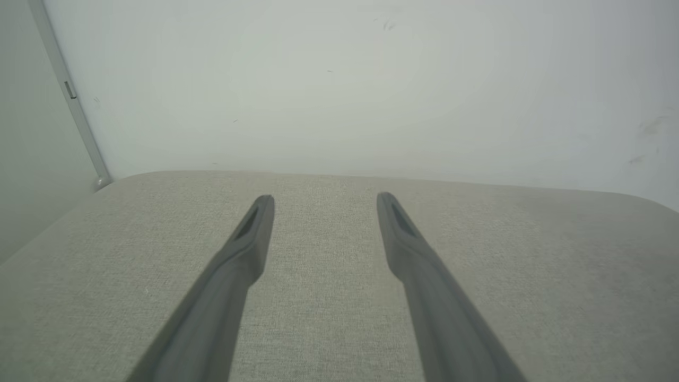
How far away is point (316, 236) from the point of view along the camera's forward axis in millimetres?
321

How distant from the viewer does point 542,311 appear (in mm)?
249

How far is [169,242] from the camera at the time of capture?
0.299 meters

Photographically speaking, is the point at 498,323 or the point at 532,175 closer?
the point at 498,323

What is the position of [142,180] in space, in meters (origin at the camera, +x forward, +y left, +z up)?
(0.438, 0.332, 0.002)

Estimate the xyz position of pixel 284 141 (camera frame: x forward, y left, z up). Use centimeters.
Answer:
(62.5, 12.7, 9.7)

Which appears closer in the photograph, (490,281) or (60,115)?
(490,281)

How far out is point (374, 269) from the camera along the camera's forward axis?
0.282 m

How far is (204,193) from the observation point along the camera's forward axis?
0.399 meters

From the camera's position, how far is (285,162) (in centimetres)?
65.3

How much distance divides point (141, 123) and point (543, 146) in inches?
38.51

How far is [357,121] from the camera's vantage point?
0.600 metres

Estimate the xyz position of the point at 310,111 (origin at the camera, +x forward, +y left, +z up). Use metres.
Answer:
(0.588, 0.061, 0.158)

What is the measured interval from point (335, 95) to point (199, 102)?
0.301 metres

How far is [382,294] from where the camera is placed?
0.842 feet

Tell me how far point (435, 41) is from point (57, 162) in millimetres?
817

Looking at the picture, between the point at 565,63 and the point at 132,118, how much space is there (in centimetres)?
97.3

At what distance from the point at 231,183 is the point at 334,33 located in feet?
1.146

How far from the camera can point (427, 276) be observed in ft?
0.225

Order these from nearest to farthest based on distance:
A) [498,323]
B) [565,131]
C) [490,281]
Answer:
[498,323] < [490,281] < [565,131]

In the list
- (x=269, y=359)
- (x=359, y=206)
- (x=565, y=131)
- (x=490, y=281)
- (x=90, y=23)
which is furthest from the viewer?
(x=565, y=131)

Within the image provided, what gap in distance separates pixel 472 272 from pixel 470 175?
456 mm
